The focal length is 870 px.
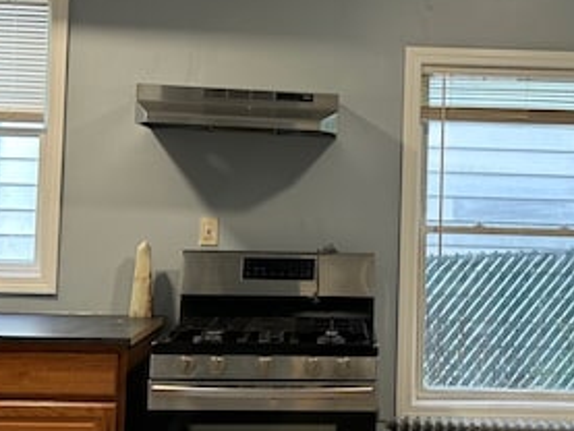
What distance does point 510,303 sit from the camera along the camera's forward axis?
3.50 meters

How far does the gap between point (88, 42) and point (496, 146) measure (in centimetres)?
169

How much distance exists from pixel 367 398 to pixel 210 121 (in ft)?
3.64

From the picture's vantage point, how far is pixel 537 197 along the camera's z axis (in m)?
3.48

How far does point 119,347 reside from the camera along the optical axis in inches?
117

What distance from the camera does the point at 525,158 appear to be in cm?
348

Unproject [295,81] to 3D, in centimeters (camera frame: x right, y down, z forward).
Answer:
(4, -54, 349)

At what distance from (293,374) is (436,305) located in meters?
0.90

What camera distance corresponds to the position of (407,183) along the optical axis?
344 centimetres

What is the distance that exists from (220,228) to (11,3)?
1.22m

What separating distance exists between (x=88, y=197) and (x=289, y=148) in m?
0.81

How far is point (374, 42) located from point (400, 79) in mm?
186

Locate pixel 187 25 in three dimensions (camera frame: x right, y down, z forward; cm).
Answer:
(-39, -76, 352)

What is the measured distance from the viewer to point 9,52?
11.8ft

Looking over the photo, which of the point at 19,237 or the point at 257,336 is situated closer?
the point at 257,336

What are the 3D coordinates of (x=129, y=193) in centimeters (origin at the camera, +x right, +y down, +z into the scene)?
(-61, -9, 353)

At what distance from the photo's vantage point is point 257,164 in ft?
11.5

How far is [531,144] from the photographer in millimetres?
3474

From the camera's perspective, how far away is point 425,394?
351cm
